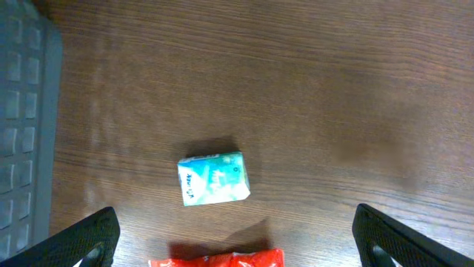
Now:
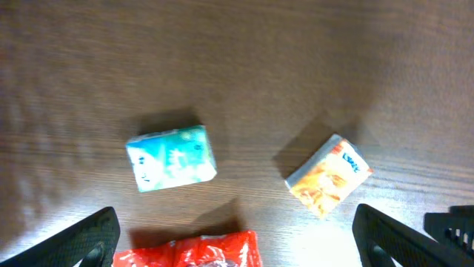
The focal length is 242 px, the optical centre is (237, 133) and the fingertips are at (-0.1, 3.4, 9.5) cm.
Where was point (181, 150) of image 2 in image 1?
[222, 171]
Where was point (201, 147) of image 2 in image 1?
[239, 170]
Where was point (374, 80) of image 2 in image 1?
[390, 119]
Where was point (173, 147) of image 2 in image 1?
[216, 168]
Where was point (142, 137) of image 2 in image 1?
[191, 159]
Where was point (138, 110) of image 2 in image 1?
[188, 137]
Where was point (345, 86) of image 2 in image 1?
[364, 123]
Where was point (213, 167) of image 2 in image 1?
[247, 187]
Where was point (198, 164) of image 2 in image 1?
[235, 183]
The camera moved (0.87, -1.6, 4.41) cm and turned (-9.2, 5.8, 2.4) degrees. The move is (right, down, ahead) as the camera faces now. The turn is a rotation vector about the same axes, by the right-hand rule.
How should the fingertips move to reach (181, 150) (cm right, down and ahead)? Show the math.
Same point in image 1: (222, 171)
Lens distortion: small
Without the rotation = (222, 171) rotated by (9.2, -5.8, -2.4) degrees = (198, 133)
Shift in x = 198 - 181 = 17 px
Pixels from centre = 198 - 237 = -39 px
Depth = (focal length * move right - pixels from centre * move ahead) / shift = (242 * 0.87 - (-39) * 4.41) / 17 = (210.54 - (-171.99)) / 17 = 382.53 / 17 = 22.5 cm
Right of the camera = (x - centre x) * depth / focal length = (181 - 237) * 22.5 / 242 = -5.2 cm
Down from the camera = (y - centre y) * depth / focal length = (150 - 133) * 22.5 / 242 = 1.6 cm
From the fingertips = (right, down, depth) - fingertips = (-5.2, 1.6, 22.5) - (-0.1, 3.4, 9.5) = (-5.1, -1.8, 13.0) cm
Between the fingers? no
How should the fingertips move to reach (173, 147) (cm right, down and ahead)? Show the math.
Same point in image 1: (216, 168)
Lens distortion: small
Without the rotation = (216, 168) rotated by (9.2, -5.8, -2.4) degrees = (192, 130)
Shift in x = 192 - 173 = 19 px
Pixels from centre = 192 - 237 = -45 px
Depth = (focal length * move right - pixels from centre * move ahead) / shift = (242 * 0.87 - (-45) * 4.41) / 19 = (210.54 - (-198.45)) / 19 = 408.99 / 19 = 21.5 cm
Right of the camera = (x - centre x) * depth / focal length = (173 - 237) * 21.5 / 242 = -5.7 cm
Down from the camera = (y - centre y) * depth / focal length = (147 - 133) * 21.5 / 242 = 1.2 cm
From the fingertips = (right, down, depth) - fingertips = (-5.7, 1.2, 21.5) - (-0.1, 3.4, 9.5) = (-5.6, -2.2, 12.0) cm
Between the fingers? no
